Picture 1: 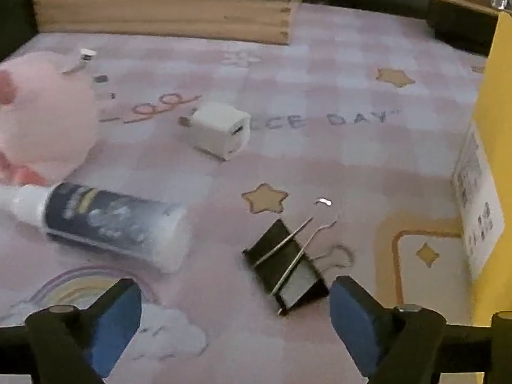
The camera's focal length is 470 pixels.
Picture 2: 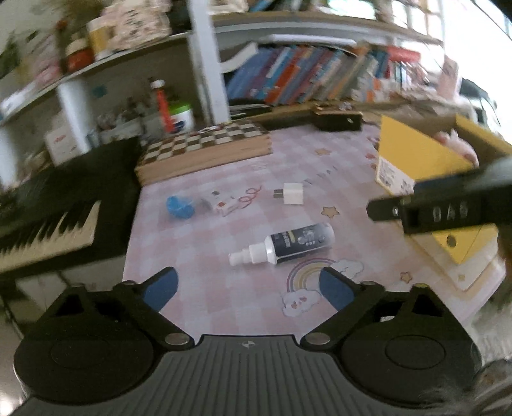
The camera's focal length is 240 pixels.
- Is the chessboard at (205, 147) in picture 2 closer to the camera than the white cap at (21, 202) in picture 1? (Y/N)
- N
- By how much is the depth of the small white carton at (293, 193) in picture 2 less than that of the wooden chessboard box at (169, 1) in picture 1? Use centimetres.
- 9.6 centimeters
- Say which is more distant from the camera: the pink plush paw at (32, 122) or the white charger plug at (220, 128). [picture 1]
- the white charger plug
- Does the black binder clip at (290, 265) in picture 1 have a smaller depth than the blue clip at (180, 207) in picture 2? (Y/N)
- Y
